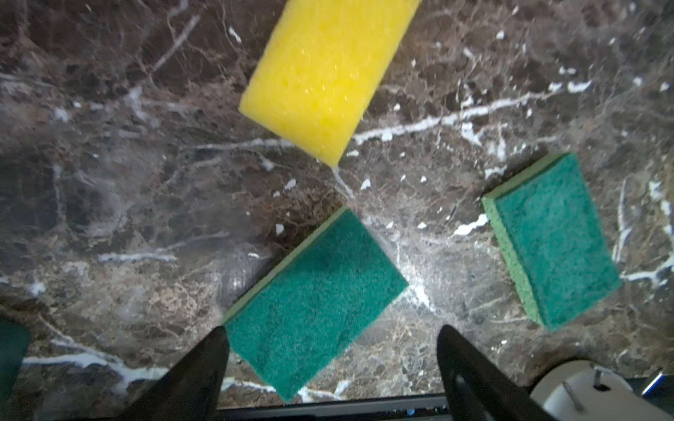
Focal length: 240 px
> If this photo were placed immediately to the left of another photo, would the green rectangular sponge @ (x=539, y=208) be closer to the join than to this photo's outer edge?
Yes
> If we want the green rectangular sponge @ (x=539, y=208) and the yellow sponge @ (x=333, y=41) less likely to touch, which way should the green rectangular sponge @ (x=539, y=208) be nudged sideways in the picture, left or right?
Right
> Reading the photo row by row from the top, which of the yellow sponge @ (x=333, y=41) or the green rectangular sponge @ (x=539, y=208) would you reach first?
The yellow sponge
